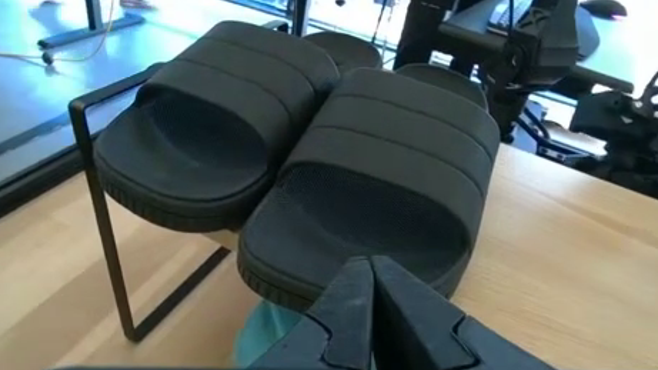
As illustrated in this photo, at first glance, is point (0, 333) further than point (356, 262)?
Yes

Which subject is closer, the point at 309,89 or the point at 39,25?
the point at 309,89

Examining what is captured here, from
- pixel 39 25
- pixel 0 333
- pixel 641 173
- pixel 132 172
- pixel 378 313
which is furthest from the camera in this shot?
pixel 39 25

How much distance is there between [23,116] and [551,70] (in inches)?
96.39

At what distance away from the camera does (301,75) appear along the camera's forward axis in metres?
0.243

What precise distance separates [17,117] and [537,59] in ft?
8.026

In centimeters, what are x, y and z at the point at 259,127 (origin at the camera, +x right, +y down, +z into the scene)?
(-3.3, -2.6, 21.6)

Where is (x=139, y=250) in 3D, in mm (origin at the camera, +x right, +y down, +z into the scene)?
(-159, 55, 379)

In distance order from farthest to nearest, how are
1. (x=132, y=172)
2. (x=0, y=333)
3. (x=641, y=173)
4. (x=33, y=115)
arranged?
(x=33, y=115)
(x=641, y=173)
(x=0, y=333)
(x=132, y=172)

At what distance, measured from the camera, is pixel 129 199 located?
20.2 centimetres

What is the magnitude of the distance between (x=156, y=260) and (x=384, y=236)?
24.4cm

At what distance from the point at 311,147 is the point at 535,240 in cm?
13.9

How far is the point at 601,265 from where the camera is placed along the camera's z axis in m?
0.249

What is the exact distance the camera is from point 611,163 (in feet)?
1.444

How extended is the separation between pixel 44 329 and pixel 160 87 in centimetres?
19.9

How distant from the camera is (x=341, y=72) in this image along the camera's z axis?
0.291m

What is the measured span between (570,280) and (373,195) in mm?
116

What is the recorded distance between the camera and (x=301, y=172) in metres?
0.210

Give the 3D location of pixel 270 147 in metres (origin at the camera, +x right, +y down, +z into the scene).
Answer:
(-0.028, -0.017, 0.217)

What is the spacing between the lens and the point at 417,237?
7.93 inches

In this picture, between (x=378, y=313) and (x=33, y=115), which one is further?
(x=33, y=115)

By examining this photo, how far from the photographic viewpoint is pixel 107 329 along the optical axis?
1.035 feet

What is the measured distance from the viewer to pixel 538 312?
214mm
